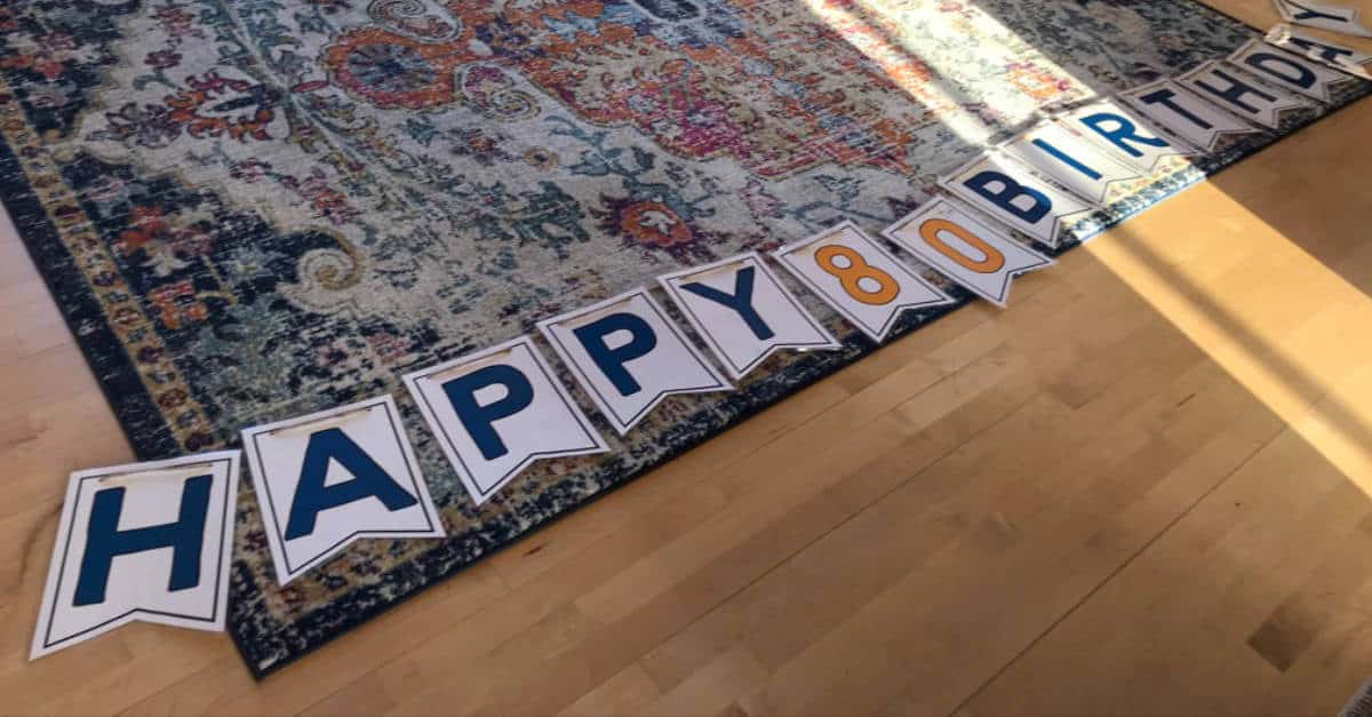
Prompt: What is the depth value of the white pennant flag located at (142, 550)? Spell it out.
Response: eighty-four centimetres

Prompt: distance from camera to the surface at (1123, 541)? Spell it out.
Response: ninety-eight centimetres

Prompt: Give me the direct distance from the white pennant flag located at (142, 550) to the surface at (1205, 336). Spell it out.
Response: one hundred four centimetres

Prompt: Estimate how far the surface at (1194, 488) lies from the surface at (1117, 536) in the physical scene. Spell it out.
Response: eleven centimetres

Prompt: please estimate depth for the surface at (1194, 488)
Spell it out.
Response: one hundred three centimetres

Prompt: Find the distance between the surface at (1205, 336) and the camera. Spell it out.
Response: one hundred nineteen centimetres

